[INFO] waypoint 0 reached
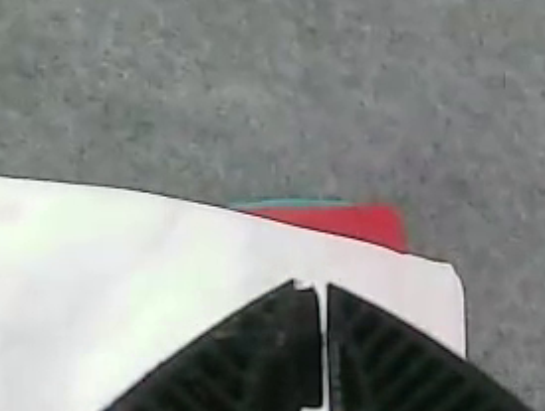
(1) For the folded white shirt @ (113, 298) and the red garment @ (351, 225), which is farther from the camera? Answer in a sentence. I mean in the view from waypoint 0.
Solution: When the folded white shirt @ (113, 298) and the red garment @ (351, 225) are compared by camera distance, the farther is the red garment.
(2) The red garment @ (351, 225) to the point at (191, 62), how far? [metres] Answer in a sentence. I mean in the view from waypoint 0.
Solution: The estimated distance from the point at (191, 62) to the red garment @ (351, 225) is 0.092 meters.
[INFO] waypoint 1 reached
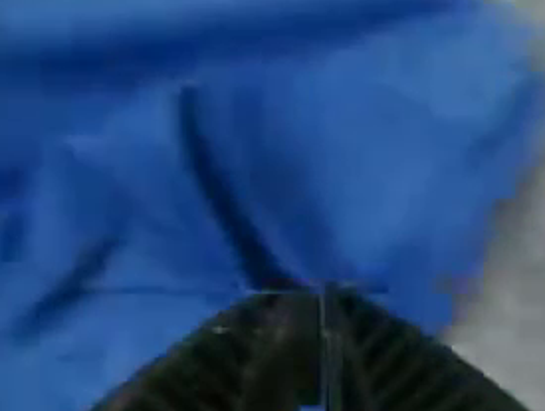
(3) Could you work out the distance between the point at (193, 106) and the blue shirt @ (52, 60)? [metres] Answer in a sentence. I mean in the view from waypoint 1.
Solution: The 3D distance between the point at (193, 106) and the blue shirt @ (52, 60) comes to 0.033 meters.
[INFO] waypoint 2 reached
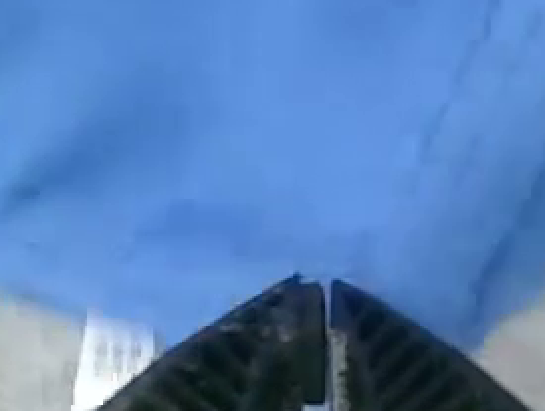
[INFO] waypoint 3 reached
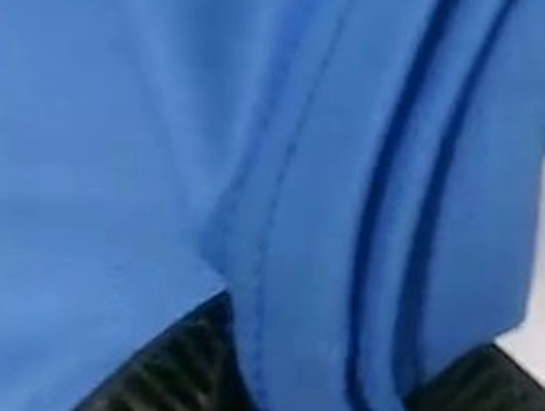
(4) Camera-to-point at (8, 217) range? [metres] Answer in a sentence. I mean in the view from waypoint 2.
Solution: Measured from the camera, the point at (8, 217) is 0.185 meters away.
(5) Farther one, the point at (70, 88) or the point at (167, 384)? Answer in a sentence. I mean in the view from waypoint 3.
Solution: Depth comparison of the point at (70, 88) and the point at (167, 384): the farther is the point at (70, 88).
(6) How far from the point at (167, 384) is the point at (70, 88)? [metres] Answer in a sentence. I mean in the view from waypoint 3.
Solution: The actual distance between the point at (70, 88) and the point at (167, 384) is close to 0.075 meters.
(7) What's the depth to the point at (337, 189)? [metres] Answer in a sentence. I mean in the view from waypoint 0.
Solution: Seen from the camera, the point at (337, 189) lies at a depth of 0.368 meters.
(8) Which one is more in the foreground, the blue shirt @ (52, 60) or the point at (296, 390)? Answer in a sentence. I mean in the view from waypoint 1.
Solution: Between the blue shirt @ (52, 60) and the point at (296, 390), the one closer to the camera is the point at (296, 390).
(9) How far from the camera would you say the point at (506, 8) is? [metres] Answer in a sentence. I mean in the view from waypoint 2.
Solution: The point at (506, 8) appears at a camera distance of 0.157 meters.
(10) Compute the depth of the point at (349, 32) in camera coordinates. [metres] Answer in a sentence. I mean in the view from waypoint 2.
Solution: The distance between the lens and the point at (349, 32) is 0.163 meters.
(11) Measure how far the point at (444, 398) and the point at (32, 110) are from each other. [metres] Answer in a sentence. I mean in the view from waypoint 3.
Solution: In the real scene, the point at (444, 398) and the point at (32, 110) are separated by 0.098 meters, point to point.
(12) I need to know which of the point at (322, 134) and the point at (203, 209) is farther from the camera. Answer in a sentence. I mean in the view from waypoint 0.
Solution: Checking the point at (322, 134) against the point at (203, 209), the farther from the camera turns out to be the point at (322, 134).
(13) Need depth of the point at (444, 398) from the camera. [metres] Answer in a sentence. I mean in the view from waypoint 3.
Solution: The z-distance from the camera to the point at (444, 398) is 0.110 meters.
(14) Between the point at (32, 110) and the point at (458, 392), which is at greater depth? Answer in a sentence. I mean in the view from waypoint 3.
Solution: Given the point at (32, 110) and the point at (458, 392), the farther one from the lens is the point at (32, 110).
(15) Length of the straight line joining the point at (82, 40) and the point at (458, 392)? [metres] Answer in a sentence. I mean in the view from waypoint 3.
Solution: From the point at (82, 40) to the point at (458, 392) it is 0.095 meters.
